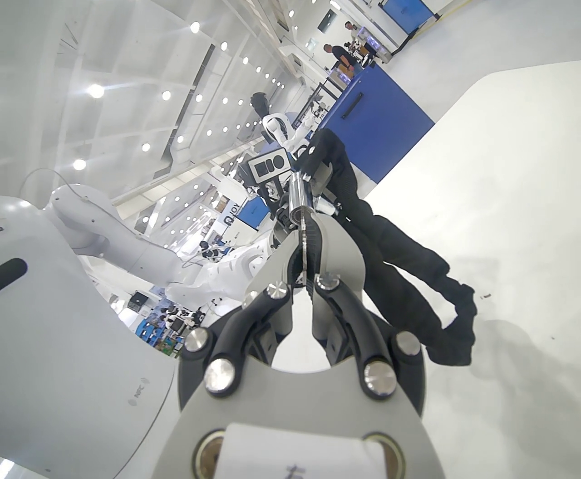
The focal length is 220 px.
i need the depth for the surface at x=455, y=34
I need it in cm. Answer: I'd say 262cm.
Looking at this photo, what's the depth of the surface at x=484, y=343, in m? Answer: Somewhere near 0.22m.
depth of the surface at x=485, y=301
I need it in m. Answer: It's about 0.25m away.
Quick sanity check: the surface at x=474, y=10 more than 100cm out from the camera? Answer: yes
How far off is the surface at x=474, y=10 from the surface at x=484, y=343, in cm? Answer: 434cm
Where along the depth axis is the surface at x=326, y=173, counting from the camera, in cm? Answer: Roughly 19cm from the viewpoint.
